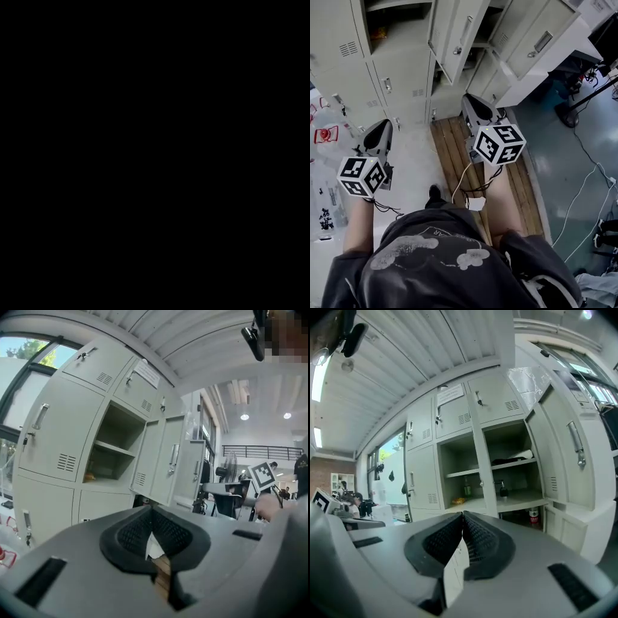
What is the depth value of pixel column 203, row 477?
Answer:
1.84 m
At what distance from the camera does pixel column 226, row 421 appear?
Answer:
4.15 m
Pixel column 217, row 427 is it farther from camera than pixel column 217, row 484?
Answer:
Yes
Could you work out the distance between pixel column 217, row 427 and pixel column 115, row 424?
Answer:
6.10 m
